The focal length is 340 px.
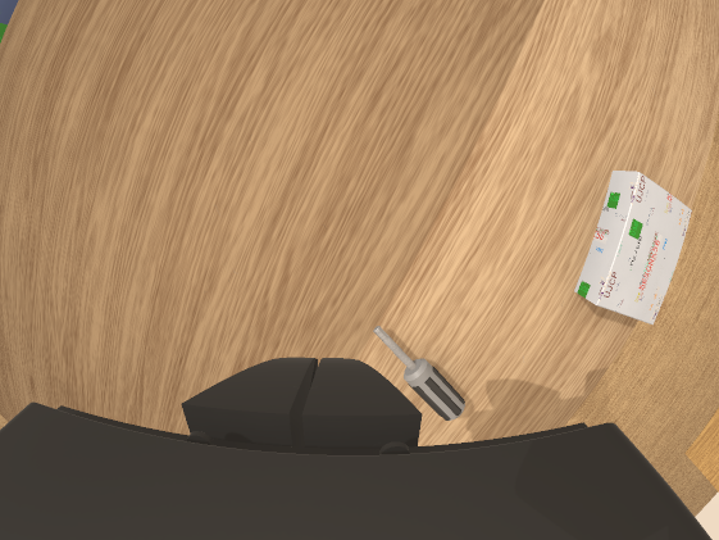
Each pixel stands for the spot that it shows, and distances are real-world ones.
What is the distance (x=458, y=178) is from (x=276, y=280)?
0.485 feet

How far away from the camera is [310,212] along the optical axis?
23.1 cm

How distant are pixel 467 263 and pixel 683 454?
2.63 m

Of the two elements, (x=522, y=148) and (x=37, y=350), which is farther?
(x=37, y=350)

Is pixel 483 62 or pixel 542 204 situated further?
pixel 542 204

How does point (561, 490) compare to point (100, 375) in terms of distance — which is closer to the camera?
point (561, 490)

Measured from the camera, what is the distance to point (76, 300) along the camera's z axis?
25.4 centimetres

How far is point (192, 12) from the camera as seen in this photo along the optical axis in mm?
188

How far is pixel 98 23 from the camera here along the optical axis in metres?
0.18

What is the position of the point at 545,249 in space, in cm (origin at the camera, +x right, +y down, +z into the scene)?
(14.2, -1.6, 23.5)

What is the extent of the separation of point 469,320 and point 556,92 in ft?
0.62

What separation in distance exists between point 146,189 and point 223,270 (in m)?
0.09

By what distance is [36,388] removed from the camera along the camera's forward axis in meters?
0.29

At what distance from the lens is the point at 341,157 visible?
0.724 feet

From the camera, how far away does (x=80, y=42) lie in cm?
18.7

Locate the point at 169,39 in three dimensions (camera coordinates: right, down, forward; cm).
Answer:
(-14.6, -17.9, 19.4)

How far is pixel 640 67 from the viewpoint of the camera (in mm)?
189
